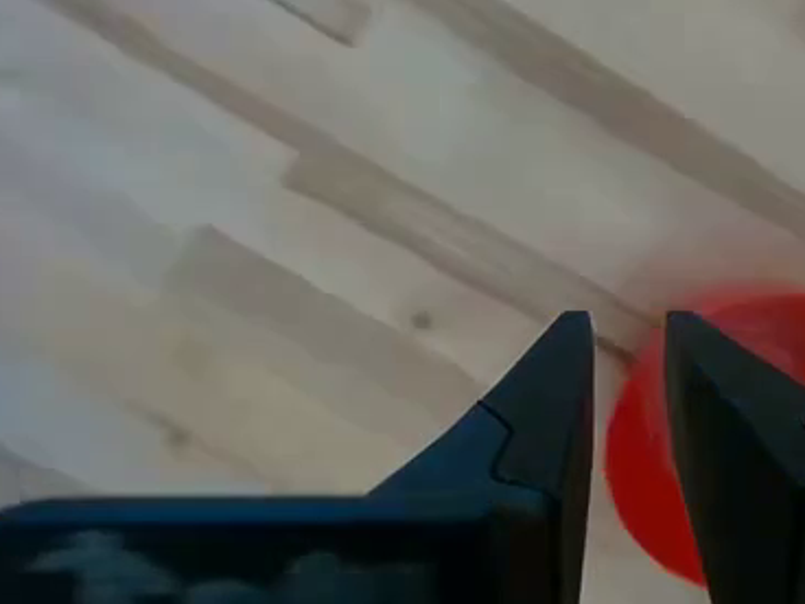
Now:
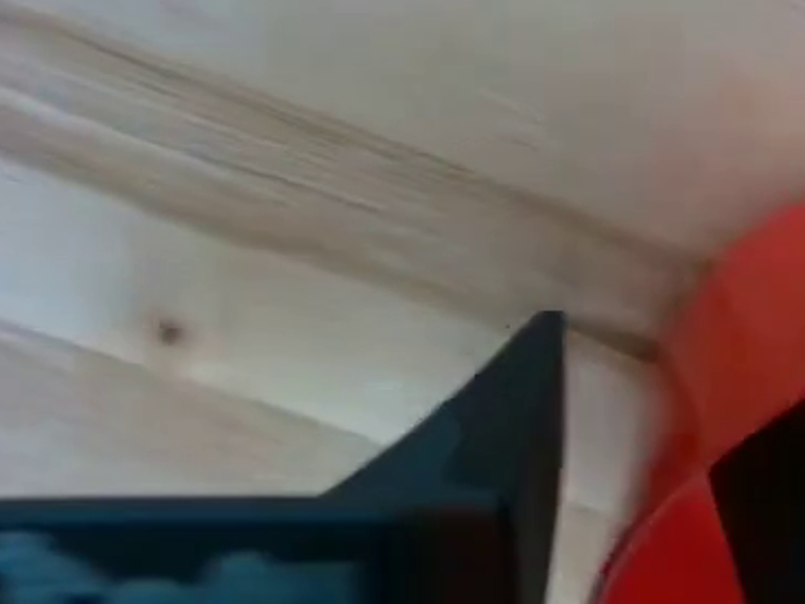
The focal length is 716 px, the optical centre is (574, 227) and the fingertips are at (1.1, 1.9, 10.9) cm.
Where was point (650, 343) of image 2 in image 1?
[626, 353]
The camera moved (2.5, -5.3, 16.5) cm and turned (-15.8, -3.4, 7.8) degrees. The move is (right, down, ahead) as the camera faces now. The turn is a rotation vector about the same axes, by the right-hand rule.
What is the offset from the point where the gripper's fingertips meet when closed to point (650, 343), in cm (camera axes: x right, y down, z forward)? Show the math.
In image 1: (626, 353)
Lens distortion: small
Corrected for the turn = (626, 353) rotated by (15.8, 3.4, -7.8) degrees = (672, 144)
Parallax in y = 144 - 343 = -199 px
Pixels from centre = 144 - 227 = -83 px
Depth = (focal length * move down - pixels from centre * move ahead) / parallax = (716 * (-5.3) - (-83) * 16.5) / (-199) = (-3794.8 - (-1369.5)) / (-199) = -2425.3 / (-199) = 12.2 cm
Right of the camera = (x - centre x) * depth / focal length = (650 - 574) * 12.2 / 716 = 1.3 cm
Down from the camera = (y - centre y) * depth / focal length = (343 - 227) * 12.2 / 716 = 2.0 cm
From the fingertips = (right, down, depth) - fingertips = (1.3, 2.0, 12.2) - (1.1, 1.9, 10.9) = (0.2, 0.1, 1.3) cm
Would closing now pinch that exact spot? maybe
